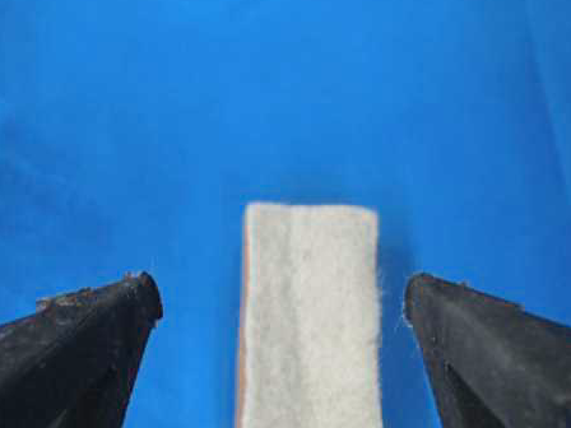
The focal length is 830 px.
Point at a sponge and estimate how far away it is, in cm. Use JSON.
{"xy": [307, 398], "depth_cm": 31.6}
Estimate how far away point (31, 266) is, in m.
0.355
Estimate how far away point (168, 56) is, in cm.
39.9
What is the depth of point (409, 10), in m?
0.418
